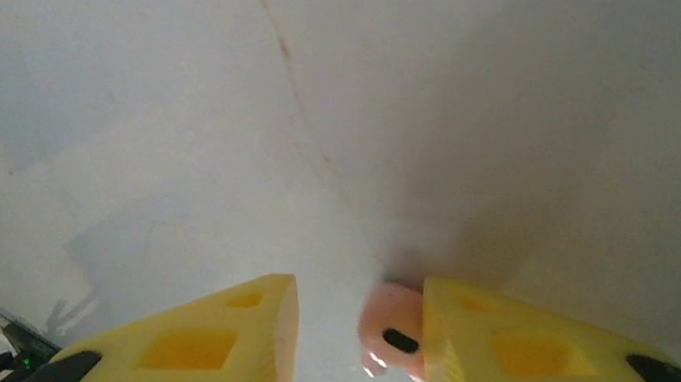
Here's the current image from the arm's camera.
(1) Report the depth value at the salmon-pink charging case at (391, 313). Reply in plain English.
Solution: I'd say 3.9in.
